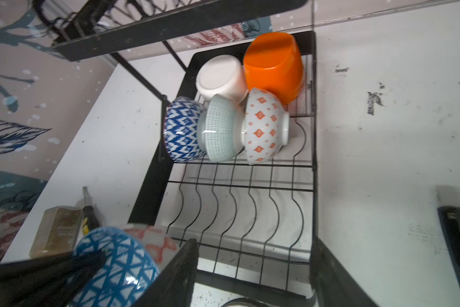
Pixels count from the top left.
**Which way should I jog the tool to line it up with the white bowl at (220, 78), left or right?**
Left

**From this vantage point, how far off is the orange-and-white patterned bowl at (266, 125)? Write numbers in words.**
Twenty-four centimetres

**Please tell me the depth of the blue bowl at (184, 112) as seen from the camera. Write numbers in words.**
Twenty-nine centimetres

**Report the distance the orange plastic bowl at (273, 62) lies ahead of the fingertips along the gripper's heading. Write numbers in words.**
Twenty-five centimetres

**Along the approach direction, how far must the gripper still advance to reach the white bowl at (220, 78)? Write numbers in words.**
Thirty-one centimetres

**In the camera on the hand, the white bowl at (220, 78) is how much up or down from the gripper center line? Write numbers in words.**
Four centimetres up

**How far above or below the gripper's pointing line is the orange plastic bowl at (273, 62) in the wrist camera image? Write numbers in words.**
Seven centimetres up

